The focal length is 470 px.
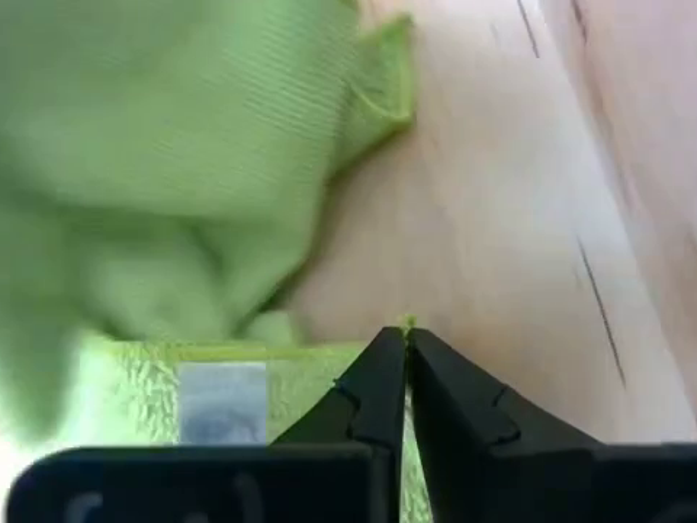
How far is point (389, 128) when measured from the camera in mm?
142

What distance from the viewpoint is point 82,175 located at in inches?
4.79

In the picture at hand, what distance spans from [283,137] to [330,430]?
84mm

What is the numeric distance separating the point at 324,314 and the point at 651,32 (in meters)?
0.12

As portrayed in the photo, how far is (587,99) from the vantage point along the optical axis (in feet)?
0.40

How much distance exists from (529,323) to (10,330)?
134 mm

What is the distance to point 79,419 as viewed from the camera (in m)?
0.12

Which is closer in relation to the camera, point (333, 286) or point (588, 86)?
point (588, 86)

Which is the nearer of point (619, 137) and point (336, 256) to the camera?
point (619, 137)

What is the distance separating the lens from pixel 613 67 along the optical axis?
4.70 inches

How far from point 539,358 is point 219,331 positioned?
0.09m

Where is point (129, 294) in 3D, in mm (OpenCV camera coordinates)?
(-60, 9, 130)

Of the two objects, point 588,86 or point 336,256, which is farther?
point 336,256

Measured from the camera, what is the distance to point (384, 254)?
149mm

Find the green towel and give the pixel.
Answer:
(323,368)

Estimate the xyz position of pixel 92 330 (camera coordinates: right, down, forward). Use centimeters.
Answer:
(-7.0, 1.9, 12.9)

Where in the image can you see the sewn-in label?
(221, 400)

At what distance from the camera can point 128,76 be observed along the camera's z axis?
0.12 metres

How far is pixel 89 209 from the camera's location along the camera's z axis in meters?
0.13
